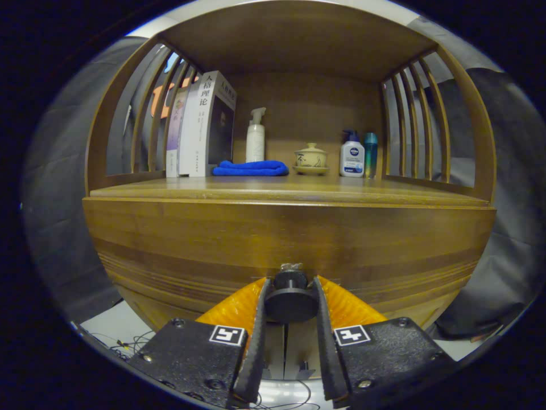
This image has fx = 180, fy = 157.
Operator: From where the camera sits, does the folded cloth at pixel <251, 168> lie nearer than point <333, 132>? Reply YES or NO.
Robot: YES.
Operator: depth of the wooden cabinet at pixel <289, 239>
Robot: 0.14 metres.
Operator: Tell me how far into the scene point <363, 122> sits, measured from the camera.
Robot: 0.52 metres.
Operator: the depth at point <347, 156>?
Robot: 0.48 metres.
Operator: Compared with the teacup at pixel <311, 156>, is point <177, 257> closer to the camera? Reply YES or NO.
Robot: YES.
